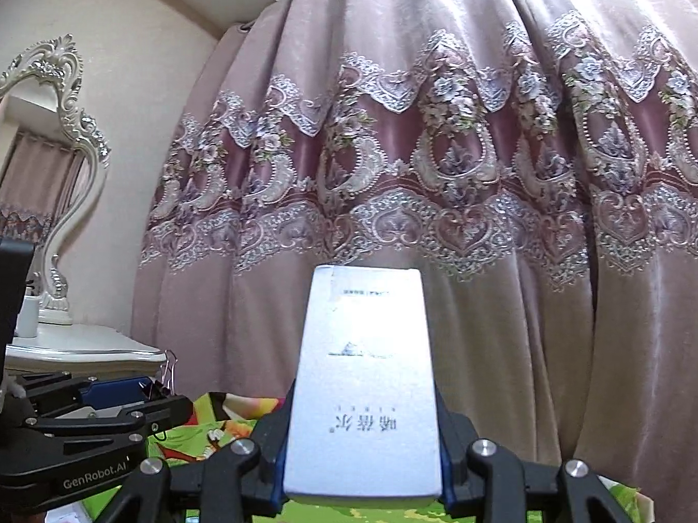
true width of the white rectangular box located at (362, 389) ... 0.041m
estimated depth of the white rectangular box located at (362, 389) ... 0.089m
